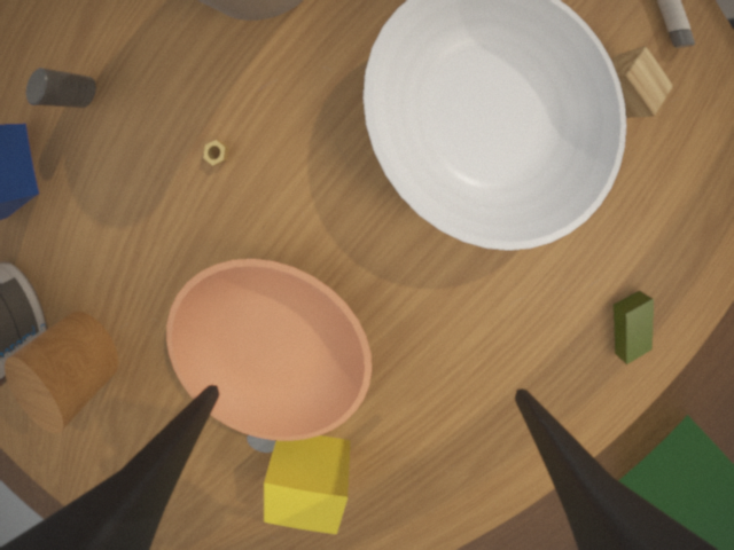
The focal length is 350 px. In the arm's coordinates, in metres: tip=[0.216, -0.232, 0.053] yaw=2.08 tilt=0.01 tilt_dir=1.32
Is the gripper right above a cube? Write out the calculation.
Cube: at (307, 484)
Where the gripper would land: (366, 350)
Error right in the image ≈ -0.029 m
Error up in the image ≈ -0.072 m
Image right, in the arm's axes = (cos(yaw), sin(yaw)) = (cos(2.08), sin(2.08)) = (-0.487, 0.873)
Image up, in the arm's axes = (-sin(yaw), cos(yaw)) = (-0.873, -0.487)
Move = error right × image right + error up × image up = -0.029 × (-0.487, 0.873) + (-0.072) × (-0.873, -0.487) = (0.077, 0.010) m
Goal = tip + move = (0.216, -0.232) + (0.077, 0.010) = (0.293, -0.222) m
Length of the move = √(0.077² + 0.010²) = 0.078 m
Lined up (within 0.02 m)? 0.078 ≥ 0.02, so no
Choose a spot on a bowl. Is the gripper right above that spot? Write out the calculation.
Bowl: at (270, 348)
Where the gripper would land: (366, 350)
Error right in the image ≈ -0.048 m
Error up in the image ≈ -0.011 m
Image right, in the arm's axes = (cos(yaw), sin(yaw)) = (cos(2.08), sin(2.08)) = (-0.487, 0.873)
Image up, in the arm's axes = (-sin(yaw), cos(yaw)) = (-0.873, -0.487)
Move = error right × image right + error up × image up = -0.048 × (-0.487, 0.873) + (-0.011) × (-0.873, -0.487) = (0.033, -0.037) m
Goal = tip + move = (0.216, -0.232) + (0.033, -0.037) = (0.249, -0.269) m
Length of the move = √(0.033² + (-0.037)²) = 0.050 m
Lined up (within 0.02 m)? 0.050 ≥ 0.02, so no
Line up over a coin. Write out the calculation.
Coin: at (260, 444)
Where the gripper would land: (366, 350)
Error right in the image ≈ -0.063 m
Error up in the image ≈ -0.083 m
Image right, in the arm's axes = (cos(yaw), sin(yaw)) = (cos(2.08), sin(2.08)) = (-0.487, 0.873)
Image up, in the arm's axes = (-sin(yaw), cos(yaw)) = (-0.873, -0.487)
Move = error right × image right + error up × image up = -0.063 × (-0.487, 0.873) + (-0.083) × (-0.873, -0.487) = (0.103, -0.015) m
Goal = tip + move = (0.216, -0.232) + (0.103, -0.015) = (0.319, -0.247) m
Length of the move = √(0.103² + (-0.015)²) = 0.104 m
Lined up before the move (within 0.02 m)? 0.104 ≥ 0.02, so no
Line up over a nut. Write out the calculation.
Nut: at (210, 149)
Where the gripper would land: (366, 350)
Error right in the image ≈ -0.068 m
Error up in the image ≈ 0.085 m
Image right, in the arm's axes = (cos(yaw), sin(yaw)) = (cos(2.08), sin(2.08)) = (-0.487, 0.873)
Image up, in the arm's axes = (-sin(yaw), cos(yaw)) = (-0.873, -0.487)
Move = error right × image right + error up × image up = -0.068 × (-0.487, 0.873) + 0.085 × (-0.873, -0.487) = (-0.041, -0.101) m
Goal = tip + move = (0.216, -0.232) + (-0.041, -0.101) = (0.175, -0.333) m
Length of the move = √((-0.041)² + (-0.101)²) = 0.109 m
Lined up before the move (within 0.02 m)? 0.109 ≥ 0.02, so no
